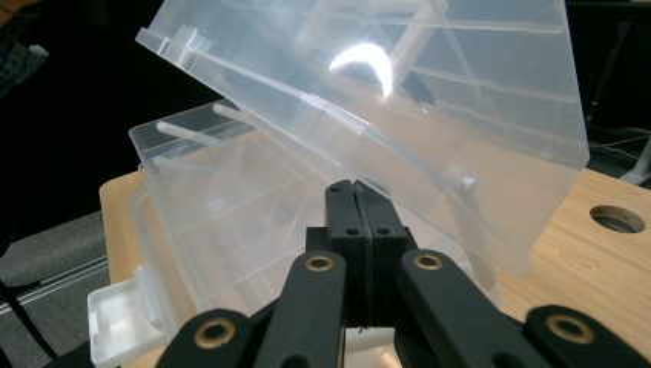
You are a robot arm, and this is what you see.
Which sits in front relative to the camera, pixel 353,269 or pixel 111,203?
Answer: Pixel 353,269
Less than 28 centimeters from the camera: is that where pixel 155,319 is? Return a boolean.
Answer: True
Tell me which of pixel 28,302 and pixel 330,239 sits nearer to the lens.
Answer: Pixel 330,239
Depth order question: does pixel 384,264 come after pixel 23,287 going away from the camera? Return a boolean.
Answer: False
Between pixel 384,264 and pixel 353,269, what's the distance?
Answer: Roughly 0.7 centimeters
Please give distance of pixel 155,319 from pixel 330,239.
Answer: Roughly 19.3 centimeters
